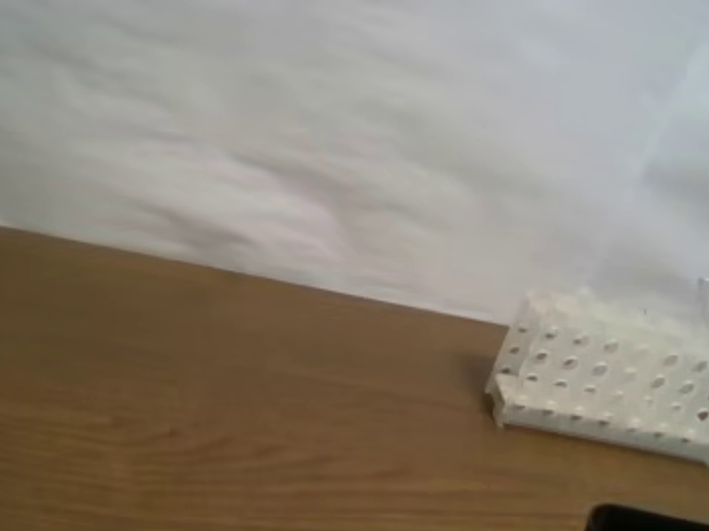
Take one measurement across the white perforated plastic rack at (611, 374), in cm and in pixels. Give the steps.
True size ≈ 9.7 cm
Edges: (619, 444), (644, 315)
Size in pixels = √((644 − 619)² + (444 − 315)²) = 131 px
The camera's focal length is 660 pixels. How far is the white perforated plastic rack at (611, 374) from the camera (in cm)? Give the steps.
Depth = focal length × true size / size in pixels = 660 × 9.7 / 131 = 48.9 cm
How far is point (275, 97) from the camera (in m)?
0.556
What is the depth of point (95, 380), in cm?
43.8
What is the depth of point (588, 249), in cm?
61.1
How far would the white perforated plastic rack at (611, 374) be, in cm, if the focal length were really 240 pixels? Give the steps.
Depth = focal length × true size / size in pixels = 240 × 9.7 / 131 = 17.8 cm
